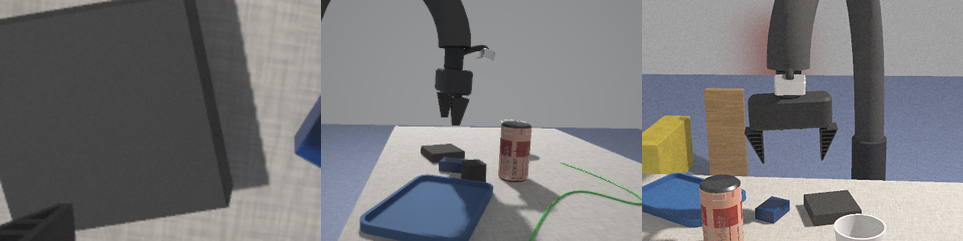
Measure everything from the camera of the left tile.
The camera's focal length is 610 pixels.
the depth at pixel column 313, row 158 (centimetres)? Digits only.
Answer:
24.2
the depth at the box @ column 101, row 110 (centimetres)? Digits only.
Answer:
25.3
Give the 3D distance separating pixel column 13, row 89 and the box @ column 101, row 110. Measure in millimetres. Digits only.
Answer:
34
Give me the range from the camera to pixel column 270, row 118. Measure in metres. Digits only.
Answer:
0.265
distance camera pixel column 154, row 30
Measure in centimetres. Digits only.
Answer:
23.9
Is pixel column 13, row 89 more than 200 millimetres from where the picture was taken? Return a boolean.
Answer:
true
